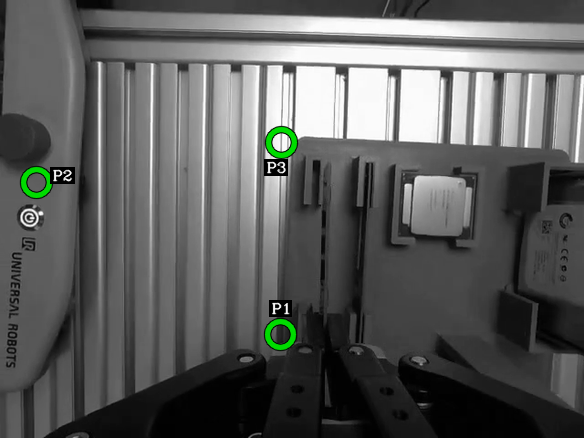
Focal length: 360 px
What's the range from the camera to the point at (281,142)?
about 0.273 m

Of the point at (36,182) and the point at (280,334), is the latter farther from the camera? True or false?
true

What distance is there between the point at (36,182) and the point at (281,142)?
about 0.167 m

